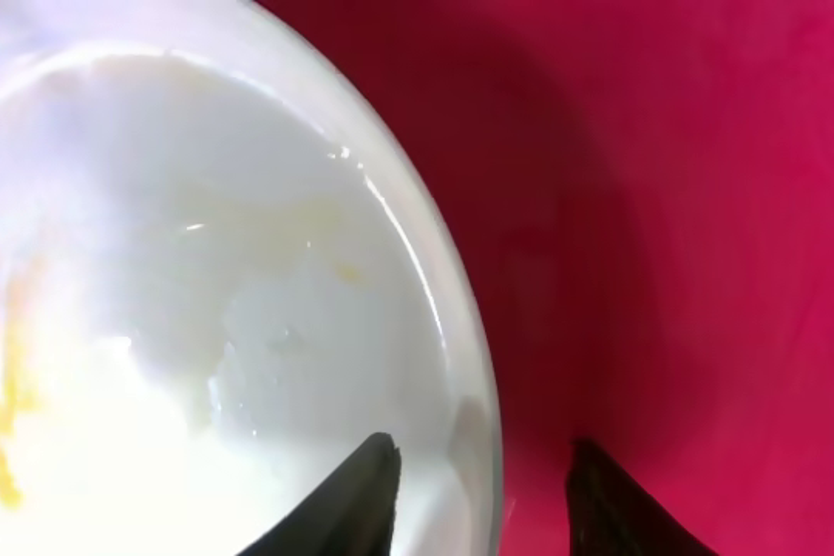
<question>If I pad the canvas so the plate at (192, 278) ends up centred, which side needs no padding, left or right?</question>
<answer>right</answer>
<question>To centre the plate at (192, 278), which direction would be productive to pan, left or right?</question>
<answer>left</answer>
